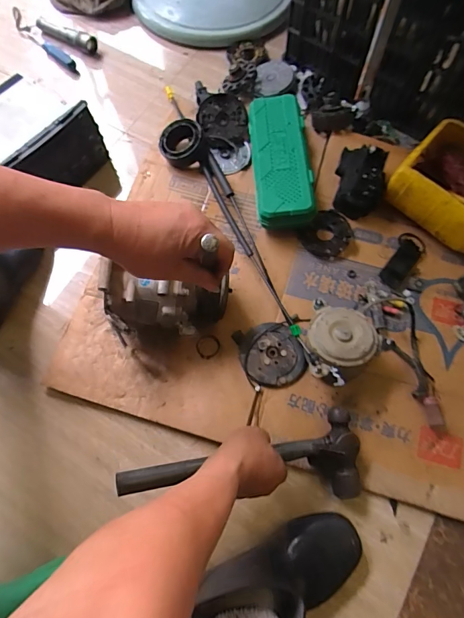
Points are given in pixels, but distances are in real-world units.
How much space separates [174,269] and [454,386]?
520mm

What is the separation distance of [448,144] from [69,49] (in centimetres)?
81.6

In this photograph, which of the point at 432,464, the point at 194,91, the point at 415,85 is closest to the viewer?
the point at 432,464

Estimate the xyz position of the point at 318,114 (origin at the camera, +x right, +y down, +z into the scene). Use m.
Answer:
(0.179, -0.399, 0.823)

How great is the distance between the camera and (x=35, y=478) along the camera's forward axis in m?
0.590

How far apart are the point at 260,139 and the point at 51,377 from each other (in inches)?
22.29

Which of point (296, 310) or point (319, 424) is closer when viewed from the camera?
point (319, 424)

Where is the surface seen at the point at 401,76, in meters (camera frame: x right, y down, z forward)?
(0.338, -0.465, 0.798)

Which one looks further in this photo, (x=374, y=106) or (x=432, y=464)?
(x=374, y=106)

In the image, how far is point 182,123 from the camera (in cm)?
77.0

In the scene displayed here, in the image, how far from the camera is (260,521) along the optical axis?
1.888ft

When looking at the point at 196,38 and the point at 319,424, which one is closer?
the point at 319,424

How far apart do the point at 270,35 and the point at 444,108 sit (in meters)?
0.472

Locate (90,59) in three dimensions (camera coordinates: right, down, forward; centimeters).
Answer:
(-31.4, -55.3, 88.9)

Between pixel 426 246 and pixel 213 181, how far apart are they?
412 millimetres

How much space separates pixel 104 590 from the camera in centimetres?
24.6

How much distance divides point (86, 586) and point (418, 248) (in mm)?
702

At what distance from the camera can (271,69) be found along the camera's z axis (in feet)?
2.964

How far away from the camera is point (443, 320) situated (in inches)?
26.87

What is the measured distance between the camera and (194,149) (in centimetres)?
76.9

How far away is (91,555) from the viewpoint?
0.889ft

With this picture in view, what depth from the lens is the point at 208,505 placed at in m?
0.358

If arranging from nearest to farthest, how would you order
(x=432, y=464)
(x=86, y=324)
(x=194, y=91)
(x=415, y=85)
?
(x=432, y=464), (x=86, y=324), (x=415, y=85), (x=194, y=91)
